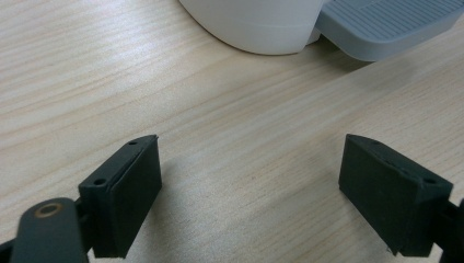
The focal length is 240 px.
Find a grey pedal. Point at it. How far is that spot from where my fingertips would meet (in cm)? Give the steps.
Where the fingertips would meet: pixel (252, 147), depth ≈ 11.4 cm
Grey pedal: pixel (374, 29), depth ≈ 10.9 cm
Ahead = object depth - fingertip depth = 10.9 - 11.4 = -0.5 cm
Right of the fingertips ≈ 5.7 cm
Down from the fingertips ≈ -5.5 cm
Total distance = √(ahead² + right² + down²) = √((-0.5)² + 5.7² + (-5.5)²) = 7.9 cm
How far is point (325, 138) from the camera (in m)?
0.119
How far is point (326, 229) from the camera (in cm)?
9.8
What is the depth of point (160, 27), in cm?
15.6
